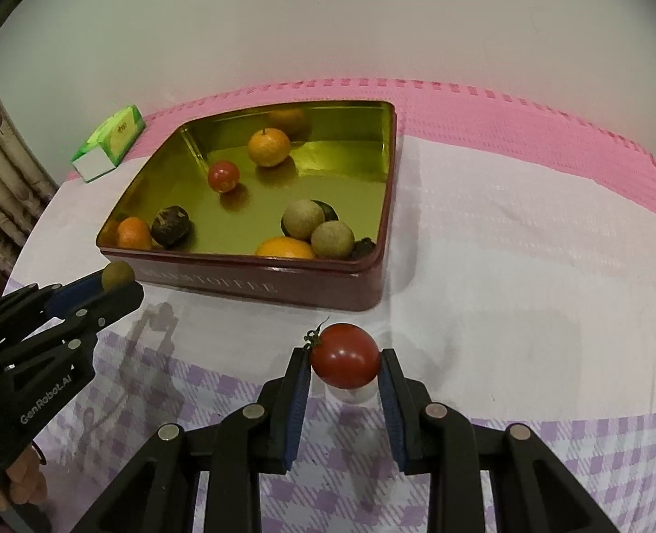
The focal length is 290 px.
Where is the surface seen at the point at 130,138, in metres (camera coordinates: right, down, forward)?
(-0.360, -0.239, 0.392)

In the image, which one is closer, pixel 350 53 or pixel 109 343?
pixel 109 343

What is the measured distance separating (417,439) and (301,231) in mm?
127

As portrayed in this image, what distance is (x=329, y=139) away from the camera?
26.9 centimetres

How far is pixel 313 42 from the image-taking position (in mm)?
319

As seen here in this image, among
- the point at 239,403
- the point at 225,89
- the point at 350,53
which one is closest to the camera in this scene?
the point at 239,403

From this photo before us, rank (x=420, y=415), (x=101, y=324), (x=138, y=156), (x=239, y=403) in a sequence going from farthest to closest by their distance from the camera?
(x=138, y=156), (x=239, y=403), (x=101, y=324), (x=420, y=415)

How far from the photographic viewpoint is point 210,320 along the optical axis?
0.187 meters

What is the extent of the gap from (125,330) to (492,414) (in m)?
0.274

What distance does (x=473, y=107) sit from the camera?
0.943 feet

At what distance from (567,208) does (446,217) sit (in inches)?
5.24

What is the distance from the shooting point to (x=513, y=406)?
0.126m

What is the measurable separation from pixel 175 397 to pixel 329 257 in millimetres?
138

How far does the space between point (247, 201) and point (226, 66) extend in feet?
1.041

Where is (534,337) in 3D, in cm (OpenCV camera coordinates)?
(13.2, 4.4, 14.4)

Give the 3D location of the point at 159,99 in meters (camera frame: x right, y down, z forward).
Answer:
(-0.338, -0.337, 0.428)

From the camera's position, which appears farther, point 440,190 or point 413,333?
point 440,190

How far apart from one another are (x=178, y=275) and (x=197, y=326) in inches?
1.51

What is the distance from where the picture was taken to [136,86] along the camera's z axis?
39.9 cm

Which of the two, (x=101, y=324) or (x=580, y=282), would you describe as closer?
(x=101, y=324)

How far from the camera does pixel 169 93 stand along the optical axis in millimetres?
416

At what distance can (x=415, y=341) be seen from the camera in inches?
6.22

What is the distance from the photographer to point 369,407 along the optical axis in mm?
142
